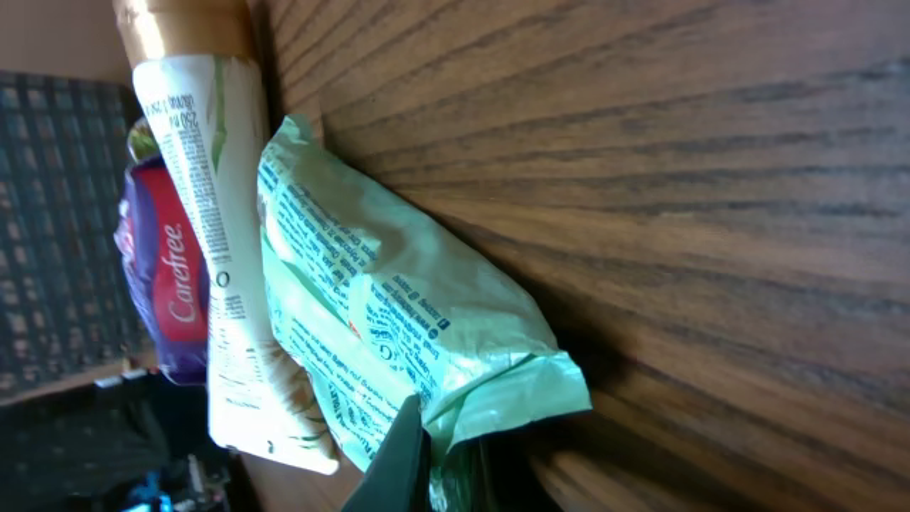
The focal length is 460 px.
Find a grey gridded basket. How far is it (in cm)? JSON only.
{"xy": [71, 329], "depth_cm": 55.8}
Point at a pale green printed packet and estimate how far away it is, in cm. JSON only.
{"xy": [403, 319], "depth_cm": 8.7}
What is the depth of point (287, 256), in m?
0.12
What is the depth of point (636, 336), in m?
0.07
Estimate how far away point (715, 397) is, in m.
0.06
